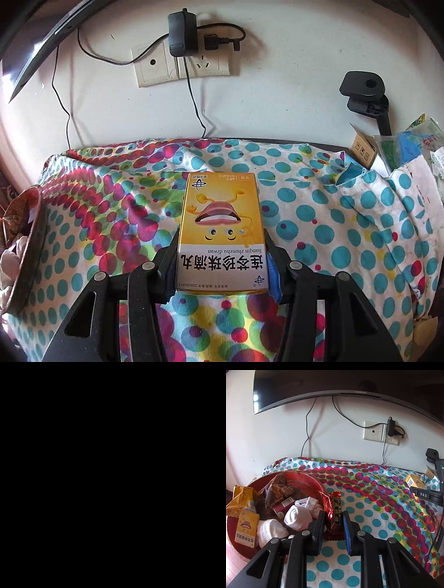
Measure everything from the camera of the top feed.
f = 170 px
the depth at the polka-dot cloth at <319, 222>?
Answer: Around 16.7 cm.
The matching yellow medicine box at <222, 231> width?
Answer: I'd estimate 5.0 cm.
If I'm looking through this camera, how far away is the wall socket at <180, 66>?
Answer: Approximately 21.9 cm.
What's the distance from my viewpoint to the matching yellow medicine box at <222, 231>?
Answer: The depth is 9.8 cm.
